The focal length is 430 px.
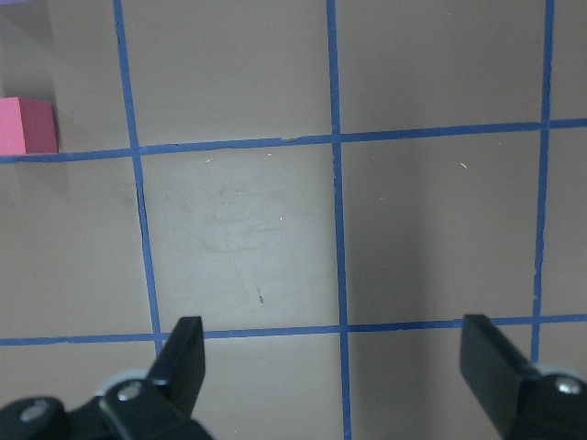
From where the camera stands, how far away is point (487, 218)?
51.4cm

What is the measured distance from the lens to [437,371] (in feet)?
1.813

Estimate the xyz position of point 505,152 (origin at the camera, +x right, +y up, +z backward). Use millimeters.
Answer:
(238, 77, -498)

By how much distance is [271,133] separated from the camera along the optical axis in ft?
1.647

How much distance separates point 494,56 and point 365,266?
0.281m

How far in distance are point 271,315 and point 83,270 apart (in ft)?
0.796

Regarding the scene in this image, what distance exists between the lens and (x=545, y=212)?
511mm

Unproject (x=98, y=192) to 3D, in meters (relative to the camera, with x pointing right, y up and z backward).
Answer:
(-0.246, 0.032, -0.521)

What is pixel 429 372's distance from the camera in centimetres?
55.3

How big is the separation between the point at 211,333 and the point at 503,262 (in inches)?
14.80

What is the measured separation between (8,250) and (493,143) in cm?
60.6

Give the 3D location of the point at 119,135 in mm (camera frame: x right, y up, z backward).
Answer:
(-215, 99, -507)

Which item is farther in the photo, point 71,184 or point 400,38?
point 71,184

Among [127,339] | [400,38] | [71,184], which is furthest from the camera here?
[127,339]

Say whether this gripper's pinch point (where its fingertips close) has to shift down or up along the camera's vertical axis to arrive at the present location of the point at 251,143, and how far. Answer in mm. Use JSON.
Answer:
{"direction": "up", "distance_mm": 127}

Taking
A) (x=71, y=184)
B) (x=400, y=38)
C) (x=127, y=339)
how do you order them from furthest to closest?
(x=127, y=339)
(x=71, y=184)
(x=400, y=38)

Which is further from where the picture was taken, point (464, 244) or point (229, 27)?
point (464, 244)

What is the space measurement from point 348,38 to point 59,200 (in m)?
0.395

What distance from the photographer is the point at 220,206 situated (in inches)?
20.48

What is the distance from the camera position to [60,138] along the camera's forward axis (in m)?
0.510

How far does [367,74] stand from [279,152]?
13.4 centimetres

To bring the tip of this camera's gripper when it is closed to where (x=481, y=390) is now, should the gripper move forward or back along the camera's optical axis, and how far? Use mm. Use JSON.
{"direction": "back", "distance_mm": 32}

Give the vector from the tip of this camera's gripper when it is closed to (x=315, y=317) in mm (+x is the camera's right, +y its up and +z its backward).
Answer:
(6, -87, -384)

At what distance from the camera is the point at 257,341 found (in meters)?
0.552

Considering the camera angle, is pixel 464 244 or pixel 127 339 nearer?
pixel 464 244

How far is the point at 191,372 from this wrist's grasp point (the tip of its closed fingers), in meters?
0.054

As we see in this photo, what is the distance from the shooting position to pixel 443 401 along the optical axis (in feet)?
1.837
